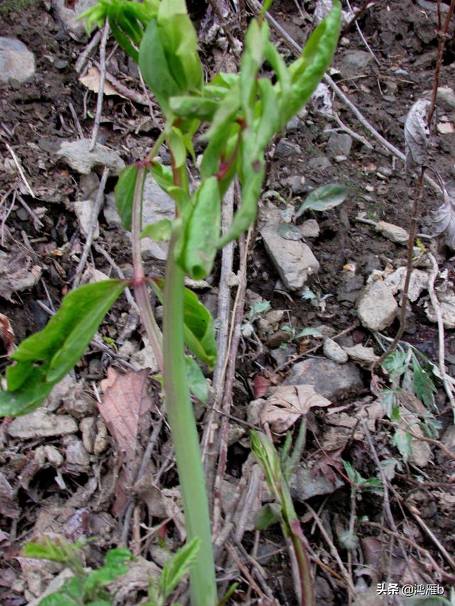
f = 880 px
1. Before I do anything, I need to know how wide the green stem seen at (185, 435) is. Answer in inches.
about 0.4 in
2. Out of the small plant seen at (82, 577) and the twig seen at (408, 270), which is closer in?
the small plant
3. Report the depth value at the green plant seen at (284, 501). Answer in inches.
about 18.5 in
